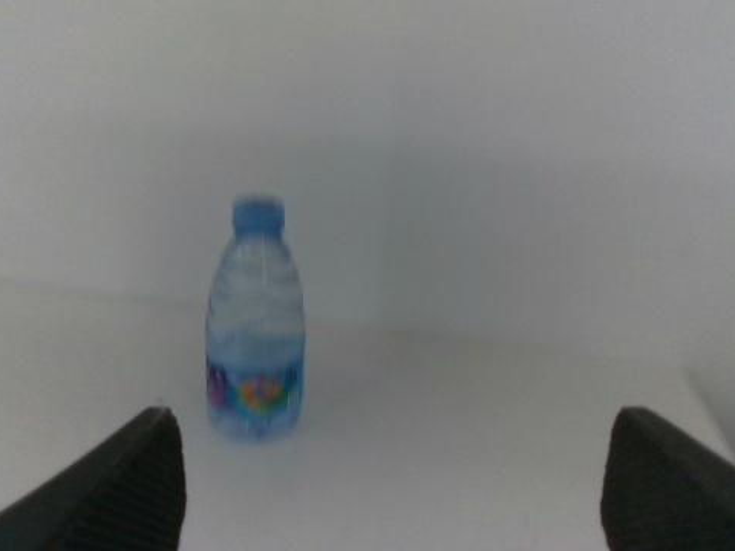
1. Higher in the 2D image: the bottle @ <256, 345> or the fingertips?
The bottle @ <256, 345>
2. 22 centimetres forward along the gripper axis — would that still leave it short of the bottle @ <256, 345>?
Yep
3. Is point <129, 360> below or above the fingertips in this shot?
Above
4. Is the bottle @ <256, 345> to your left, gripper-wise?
Yep
